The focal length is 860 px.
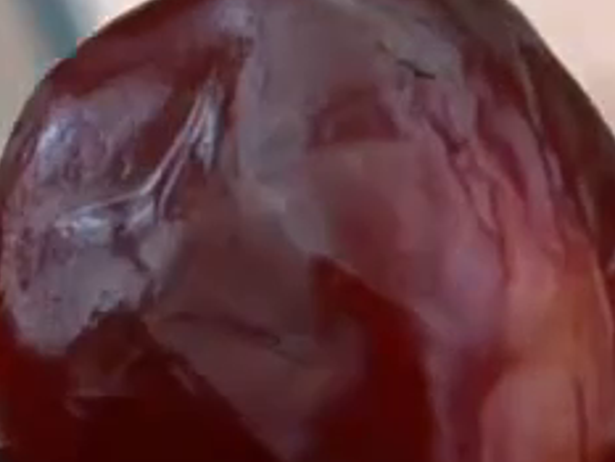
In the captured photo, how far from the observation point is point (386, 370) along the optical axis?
0.065 meters

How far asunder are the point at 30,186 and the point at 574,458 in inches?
2.09

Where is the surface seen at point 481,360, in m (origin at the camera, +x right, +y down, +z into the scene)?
(0.013, 0.010, 0.066)

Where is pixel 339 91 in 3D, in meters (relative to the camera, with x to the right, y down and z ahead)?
(0.002, -0.011, 0.072)

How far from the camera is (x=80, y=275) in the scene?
0.072 m

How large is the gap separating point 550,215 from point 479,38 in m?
0.017

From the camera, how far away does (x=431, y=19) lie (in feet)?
0.249

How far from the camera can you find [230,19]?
7.6 centimetres

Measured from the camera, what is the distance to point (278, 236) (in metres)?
0.068

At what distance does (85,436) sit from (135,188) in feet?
0.071

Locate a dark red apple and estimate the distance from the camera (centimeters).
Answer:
(323,355), 6.6 centimeters

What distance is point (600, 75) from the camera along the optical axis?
0.270m

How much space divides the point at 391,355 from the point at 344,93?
0.022 metres

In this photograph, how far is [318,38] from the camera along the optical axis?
2.91 inches

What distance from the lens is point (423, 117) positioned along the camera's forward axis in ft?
0.232
